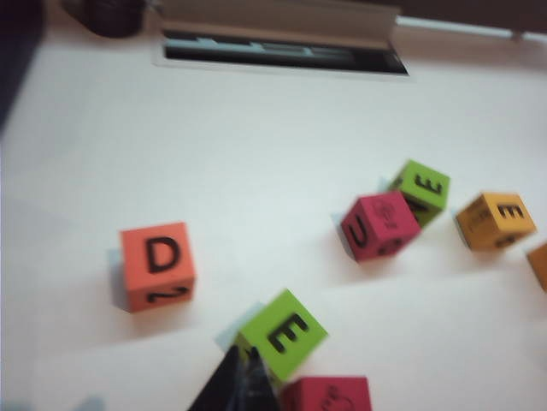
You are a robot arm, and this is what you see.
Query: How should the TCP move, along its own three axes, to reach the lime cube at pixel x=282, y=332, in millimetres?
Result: right 9 millimetres, then down 142 millimetres, then forward 142 millimetres
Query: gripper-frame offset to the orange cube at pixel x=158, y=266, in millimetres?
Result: left 85 millimetres, then down 103 millimetres, then forward 170 millimetres
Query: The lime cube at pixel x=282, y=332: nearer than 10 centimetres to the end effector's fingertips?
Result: no
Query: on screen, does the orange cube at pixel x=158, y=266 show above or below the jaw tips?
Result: above
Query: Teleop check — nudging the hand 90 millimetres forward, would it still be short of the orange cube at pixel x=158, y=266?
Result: yes
